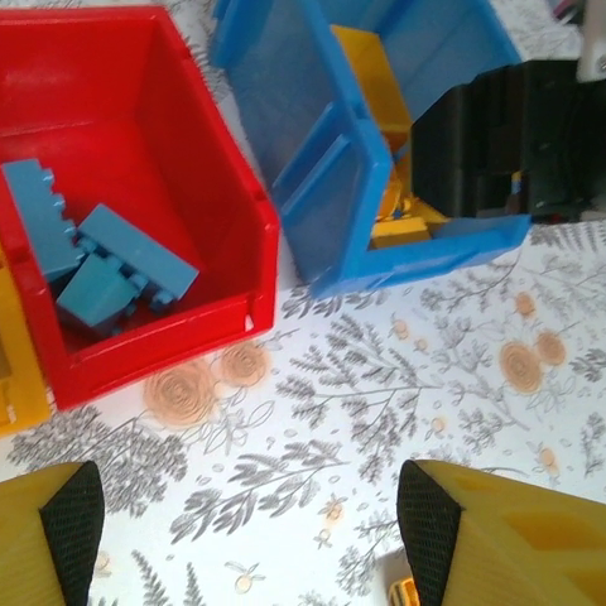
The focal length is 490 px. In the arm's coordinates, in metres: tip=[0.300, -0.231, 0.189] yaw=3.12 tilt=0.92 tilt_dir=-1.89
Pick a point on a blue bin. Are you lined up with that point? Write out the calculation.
Blue bin: at (318, 144)
Where the gripper would land if it went straight down: (126, 507)
Error right in the image ≈ 0.074 m
Error up in the image ≈ 0.176 m
Image right, in the arm's axes = (cos(yaw), sin(yaw)) = (cos(3.12), sin(3.12)) = (-1.000, 0.022)
Image up, in the arm's axes = (-sin(yaw), cos(yaw)) = (-0.022, -1.000)
Move = error right * image right + error up * image up = 0.074 * (-1.000, 0.022) + 0.176 * (-0.022, -1.000) = (-0.078, -0.174) m
Target = tip + move = (0.300, -0.231) + (-0.078, -0.174) = (0.222, -0.405) m
Length of the move = sqrt((-0.078)^2 + (-0.174)^2) = 0.191 m
Lined up (within 0.02 m)? 0.191 >= 0.02, so no
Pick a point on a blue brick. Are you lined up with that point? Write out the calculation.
Blue brick: at (41, 207)
Where the gripper would land if it went straight down: (126, 507)
Error right in the image ≈ -0.059 m
Error up in the image ≈ 0.138 m
Image right, in the arm's axes = (cos(yaw), sin(yaw)) = (cos(3.12), sin(3.12)) = (-1.000, 0.022)
Image up, in the arm's axes = (-sin(yaw), cos(yaw)) = (-0.022, -1.000)
Move = error right * image right + error up * image up = -0.059 * (-1.000, 0.022) + 0.138 * (-0.022, -1.000) = (0.056, -0.139) m
Target = tip + move = (0.300, -0.231) + (0.056, -0.139) = (0.356, -0.370) m
Length of the move = sqrt(0.056^2 + (-0.139)^2) = 0.150 m
Lined up (within 0.02 m)? 0.150 >= 0.02, so no
